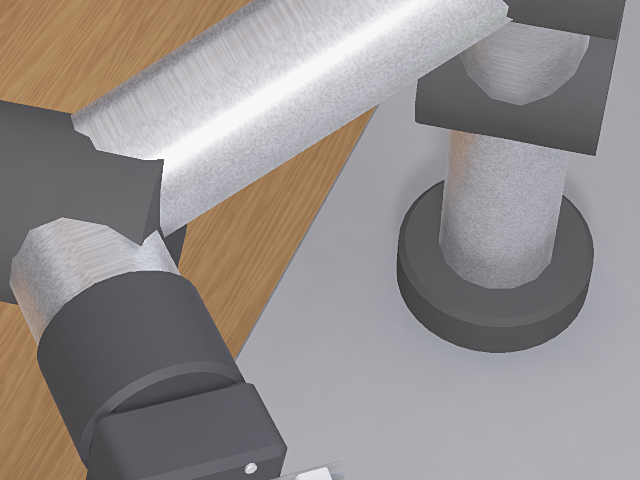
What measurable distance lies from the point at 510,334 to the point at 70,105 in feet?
4.31

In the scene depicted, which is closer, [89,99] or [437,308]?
[437,308]

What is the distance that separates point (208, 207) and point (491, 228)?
288 millimetres

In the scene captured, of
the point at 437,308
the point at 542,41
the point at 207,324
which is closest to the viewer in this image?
the point at 207,324

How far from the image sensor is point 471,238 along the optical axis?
114.1 cm

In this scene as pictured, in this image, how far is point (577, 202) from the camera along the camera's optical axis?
49.35 inches

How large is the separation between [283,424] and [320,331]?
6.8cm

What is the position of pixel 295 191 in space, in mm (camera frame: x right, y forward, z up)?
(-28, 2318, 56)

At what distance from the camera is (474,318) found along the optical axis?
1.16 metres

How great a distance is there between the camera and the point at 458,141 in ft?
3.58

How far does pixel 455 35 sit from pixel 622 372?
1.257 ft

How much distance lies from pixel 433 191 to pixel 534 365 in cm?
12.3

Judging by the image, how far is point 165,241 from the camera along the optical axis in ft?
2.90

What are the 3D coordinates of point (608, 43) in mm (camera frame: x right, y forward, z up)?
(146, 1012, 99)

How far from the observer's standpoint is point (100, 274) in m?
0.82

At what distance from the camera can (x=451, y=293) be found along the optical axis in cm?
116.8

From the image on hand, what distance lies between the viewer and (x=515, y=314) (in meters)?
1.16

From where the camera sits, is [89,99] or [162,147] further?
[89,99]

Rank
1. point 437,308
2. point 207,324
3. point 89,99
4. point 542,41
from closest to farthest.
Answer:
point 207,324 → point 542,41 → point 437,308 → point 89,99

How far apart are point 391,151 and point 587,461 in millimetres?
252

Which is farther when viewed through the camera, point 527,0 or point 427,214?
point 427,214

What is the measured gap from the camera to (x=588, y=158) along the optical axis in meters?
1.27

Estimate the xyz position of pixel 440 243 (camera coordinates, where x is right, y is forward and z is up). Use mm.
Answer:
(71, 1186, -2)
